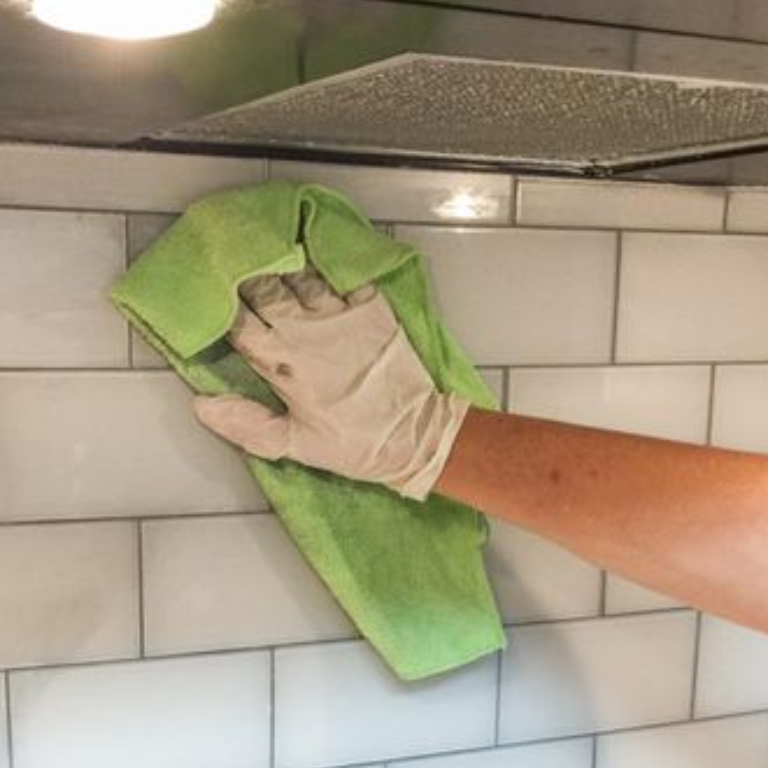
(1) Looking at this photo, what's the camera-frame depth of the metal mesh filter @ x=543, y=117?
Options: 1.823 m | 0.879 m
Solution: 0.879 m
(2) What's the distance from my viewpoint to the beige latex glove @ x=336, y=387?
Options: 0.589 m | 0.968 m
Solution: 0.968 m
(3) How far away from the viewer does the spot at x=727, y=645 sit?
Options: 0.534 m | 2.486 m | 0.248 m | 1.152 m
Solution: 1.152 m
